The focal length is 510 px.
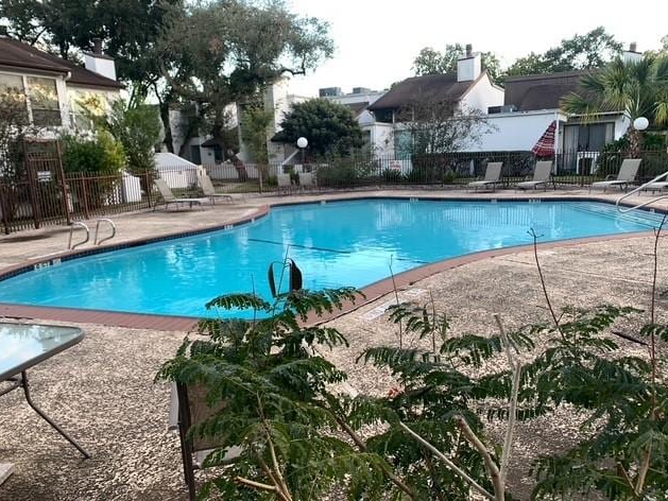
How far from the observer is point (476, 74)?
3185cm

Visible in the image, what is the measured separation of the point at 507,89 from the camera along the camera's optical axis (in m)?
33.3

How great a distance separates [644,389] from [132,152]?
2197 centimetres

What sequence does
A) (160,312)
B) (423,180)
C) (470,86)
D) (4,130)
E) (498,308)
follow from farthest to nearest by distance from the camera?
1. (470,86)
2. (423,180)
3. (4,130)
4. (160,312)
5. (498,308)

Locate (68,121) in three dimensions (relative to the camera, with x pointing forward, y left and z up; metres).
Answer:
(19.86, 10.37, 5.04)

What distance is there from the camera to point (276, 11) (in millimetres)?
28325

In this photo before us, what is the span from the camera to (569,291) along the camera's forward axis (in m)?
6.06

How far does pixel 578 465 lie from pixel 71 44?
38.8 meters

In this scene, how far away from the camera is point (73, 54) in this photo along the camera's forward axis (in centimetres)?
3361

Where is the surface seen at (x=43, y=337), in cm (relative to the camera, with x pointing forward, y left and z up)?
(269, 154, -46)

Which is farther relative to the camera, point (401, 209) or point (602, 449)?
point (401, 209)

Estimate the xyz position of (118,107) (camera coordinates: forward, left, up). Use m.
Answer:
(21.26, 9.01, 5.97)

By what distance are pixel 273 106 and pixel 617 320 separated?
98.5 ft

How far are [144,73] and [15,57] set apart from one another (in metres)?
14.3

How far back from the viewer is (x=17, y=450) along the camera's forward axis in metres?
3.11

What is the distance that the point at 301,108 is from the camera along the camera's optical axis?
2909cm

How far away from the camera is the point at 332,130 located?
2866 cm

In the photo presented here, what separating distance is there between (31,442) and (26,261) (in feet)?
24.3

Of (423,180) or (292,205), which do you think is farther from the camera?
(423,180)

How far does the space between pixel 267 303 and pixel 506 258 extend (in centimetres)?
692

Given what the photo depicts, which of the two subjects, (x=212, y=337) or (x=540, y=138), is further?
(x=540, y=138)

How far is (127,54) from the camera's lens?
1293 inches

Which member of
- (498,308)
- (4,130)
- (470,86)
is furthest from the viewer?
(470,86)
